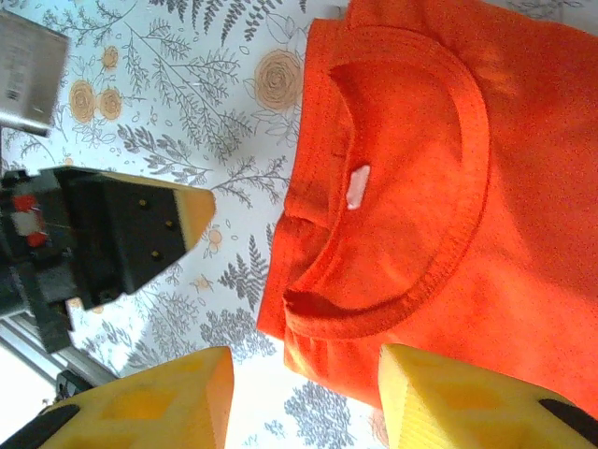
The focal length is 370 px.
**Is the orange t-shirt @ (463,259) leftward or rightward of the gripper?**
Right

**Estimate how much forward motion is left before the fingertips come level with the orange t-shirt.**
About 9.4 centimetres

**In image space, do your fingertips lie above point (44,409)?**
Yes

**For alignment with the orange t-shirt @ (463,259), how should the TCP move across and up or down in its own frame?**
8.4 centimetres to the right, then 2.5 centimetres down

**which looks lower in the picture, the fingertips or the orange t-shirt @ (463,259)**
The fingertips

